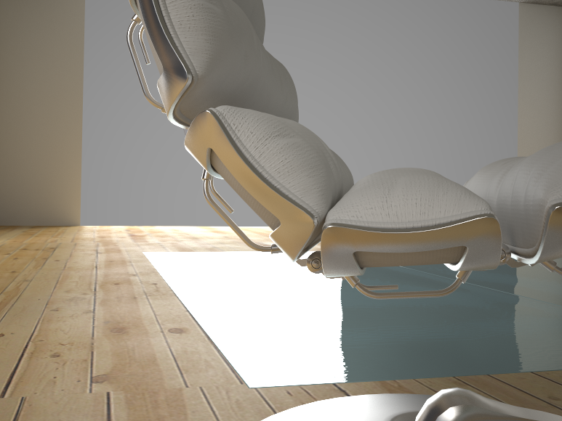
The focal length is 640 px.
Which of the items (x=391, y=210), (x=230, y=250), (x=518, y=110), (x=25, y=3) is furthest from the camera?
(x=518, y=110)

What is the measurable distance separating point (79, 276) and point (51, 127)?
3.68 metres

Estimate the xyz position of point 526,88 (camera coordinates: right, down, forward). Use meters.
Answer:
(2.66, -1.34, 7.07)

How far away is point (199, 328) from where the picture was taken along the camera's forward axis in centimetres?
154

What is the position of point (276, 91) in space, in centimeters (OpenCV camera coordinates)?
(-1, -14, 75)

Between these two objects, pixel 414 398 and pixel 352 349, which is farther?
pixel 352 349

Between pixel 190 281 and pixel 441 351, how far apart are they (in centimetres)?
116

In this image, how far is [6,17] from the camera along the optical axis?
5.57m

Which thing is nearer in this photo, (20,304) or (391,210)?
(391,210)

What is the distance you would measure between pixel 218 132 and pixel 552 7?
765 cm

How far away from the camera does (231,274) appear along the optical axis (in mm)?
2546

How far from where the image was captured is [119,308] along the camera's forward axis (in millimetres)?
1774

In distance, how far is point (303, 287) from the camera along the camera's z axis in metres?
2.24

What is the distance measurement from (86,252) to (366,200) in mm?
3073

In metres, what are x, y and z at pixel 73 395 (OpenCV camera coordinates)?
(-0.33, 0.29, 1.01)

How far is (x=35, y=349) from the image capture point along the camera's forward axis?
1.30 meters

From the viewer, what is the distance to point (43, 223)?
18.8ft

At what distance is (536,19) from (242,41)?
7381mm

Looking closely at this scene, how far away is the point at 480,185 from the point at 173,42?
451mm

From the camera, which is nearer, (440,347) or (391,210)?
(391,210)

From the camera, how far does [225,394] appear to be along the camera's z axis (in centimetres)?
104

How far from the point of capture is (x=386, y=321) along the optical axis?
5.51ft

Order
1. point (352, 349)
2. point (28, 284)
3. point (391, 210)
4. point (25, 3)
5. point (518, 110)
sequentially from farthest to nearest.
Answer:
point (518, 110) → point (25, 3) → point (28, 284) → point (352, 349) → point (391, 210)
